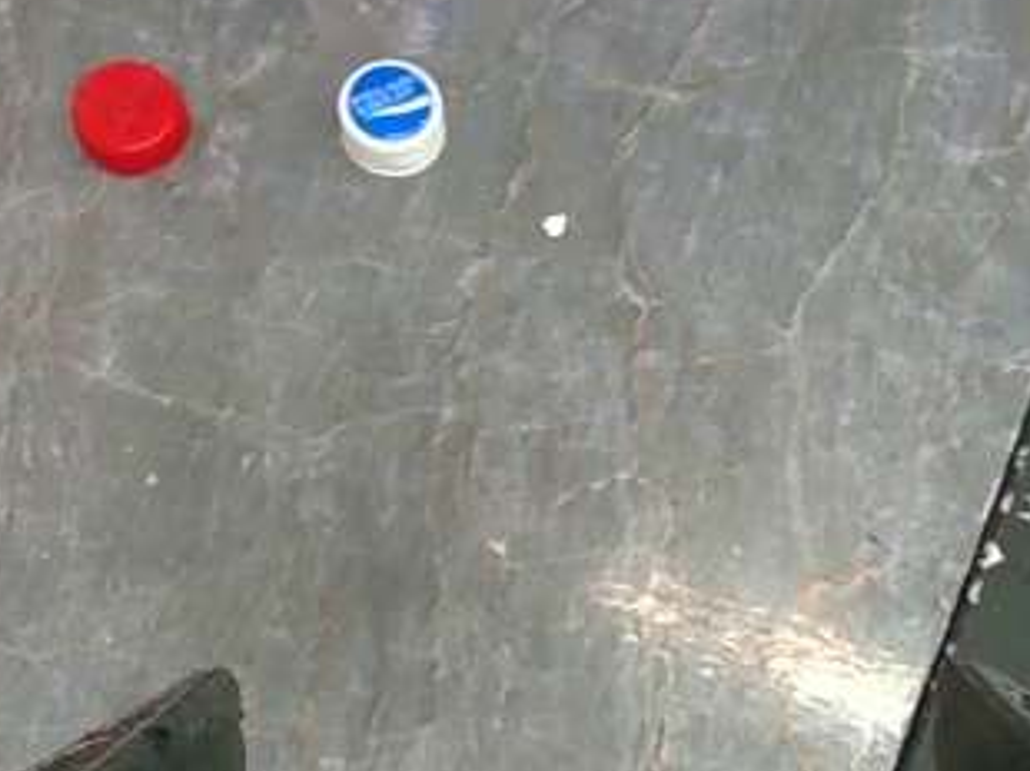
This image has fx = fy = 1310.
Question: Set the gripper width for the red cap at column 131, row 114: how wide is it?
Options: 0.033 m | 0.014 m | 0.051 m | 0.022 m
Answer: 0.033 m

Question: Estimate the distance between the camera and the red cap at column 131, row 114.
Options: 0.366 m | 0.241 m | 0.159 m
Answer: 0.366 m

